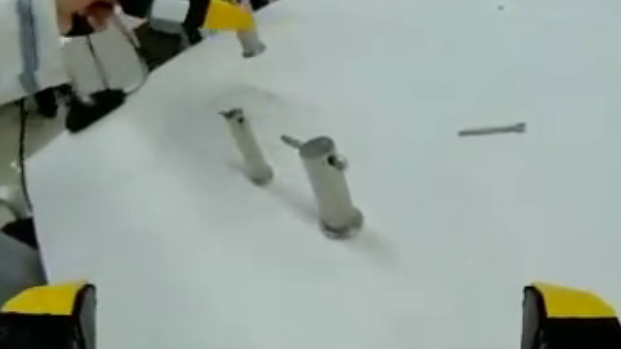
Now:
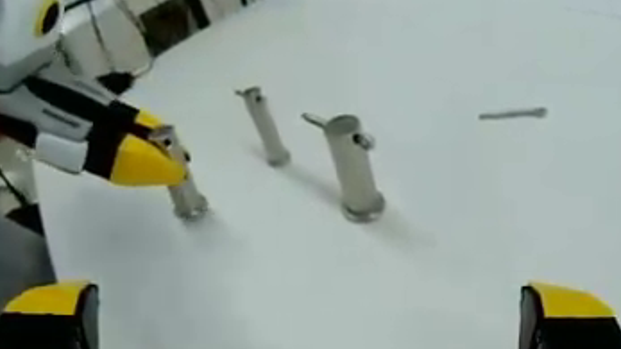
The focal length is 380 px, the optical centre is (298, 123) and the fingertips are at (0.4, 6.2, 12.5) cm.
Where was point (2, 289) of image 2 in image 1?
out of view
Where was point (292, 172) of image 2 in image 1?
[274, 190]
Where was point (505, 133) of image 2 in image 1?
[484, 147]
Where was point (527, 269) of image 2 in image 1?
[513, 277]
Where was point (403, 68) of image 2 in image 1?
[385, 85]
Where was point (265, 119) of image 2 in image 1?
[248, 139]
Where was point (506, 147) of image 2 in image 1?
[484, 162]
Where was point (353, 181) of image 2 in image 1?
[330, 200]
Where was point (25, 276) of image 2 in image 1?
[22, 283]
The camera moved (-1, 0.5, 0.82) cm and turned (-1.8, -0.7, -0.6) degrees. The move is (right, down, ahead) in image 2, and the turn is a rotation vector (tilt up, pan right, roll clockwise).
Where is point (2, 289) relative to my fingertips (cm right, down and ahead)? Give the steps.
In image 1: out of view, so can't triangulate
Depth ≈ 20.5 cm
Right of the camera ≈ -22.8 cm
Down from the camera ≈ 12.8 cm
Offset = (right, down, depth) − fingertips = (-22.8, 12.8, 20.5) − (0.4, 6.2, 12.5) = (-23.2, 6.6, 8.0) cm
If I closed now, would that point be between the fingertips? no
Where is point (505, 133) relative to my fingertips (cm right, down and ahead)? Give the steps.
In image 1: (484, 147)
Lens distortion: too large to triangulate
Depth ≈ 23.9 cm
Right of the camera ≈ 14.6 cm
Down from the camera ≈ 0.7 cm
Offset = (right, down, depth) − fingertips = (14.6, 0.7, 23.9) − (0.4, 6.2, 12.5) = (14.2, -5.5, 11.4) cm
If I closed now, would that point be between the fingertips? no
